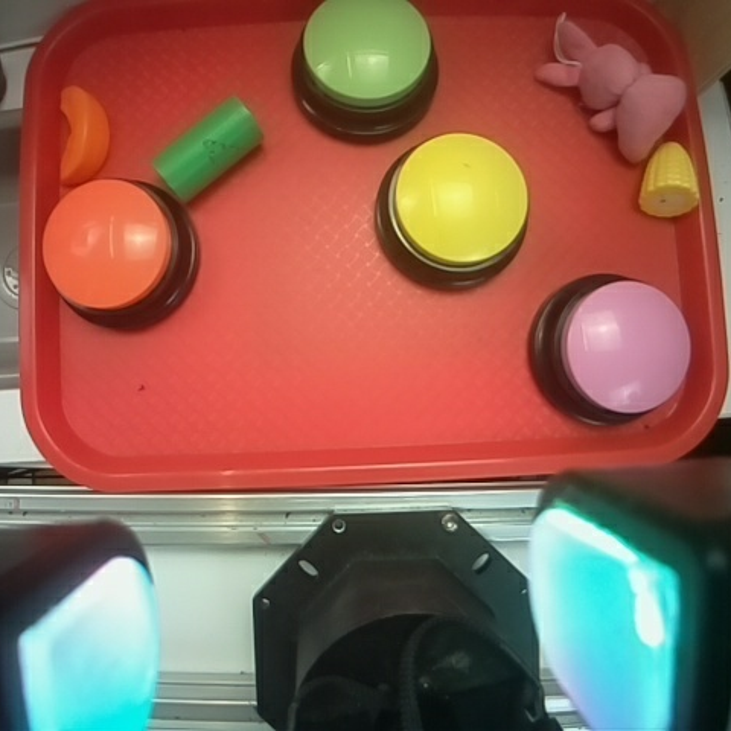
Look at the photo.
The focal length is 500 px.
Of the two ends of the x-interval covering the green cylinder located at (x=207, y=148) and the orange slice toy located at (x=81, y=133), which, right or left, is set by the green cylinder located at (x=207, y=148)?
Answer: Right
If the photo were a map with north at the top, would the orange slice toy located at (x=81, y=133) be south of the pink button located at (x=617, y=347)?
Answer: No
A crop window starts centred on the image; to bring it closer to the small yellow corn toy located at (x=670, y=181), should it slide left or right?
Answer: Right
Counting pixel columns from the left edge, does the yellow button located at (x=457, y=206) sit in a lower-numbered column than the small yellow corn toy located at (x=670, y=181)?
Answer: Yes
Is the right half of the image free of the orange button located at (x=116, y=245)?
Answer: Yes
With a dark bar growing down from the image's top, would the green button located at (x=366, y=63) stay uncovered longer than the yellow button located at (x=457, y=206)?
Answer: No
